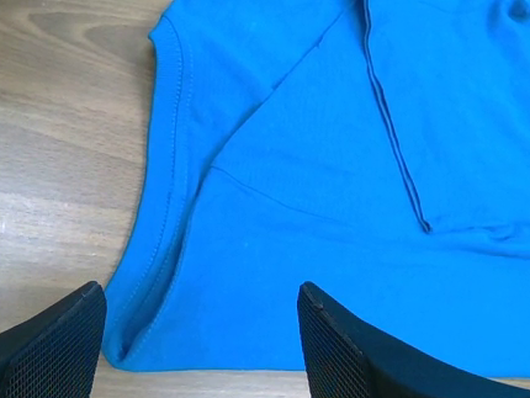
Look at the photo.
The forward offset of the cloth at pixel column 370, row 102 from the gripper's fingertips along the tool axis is 18.0 cm.
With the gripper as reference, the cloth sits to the right.
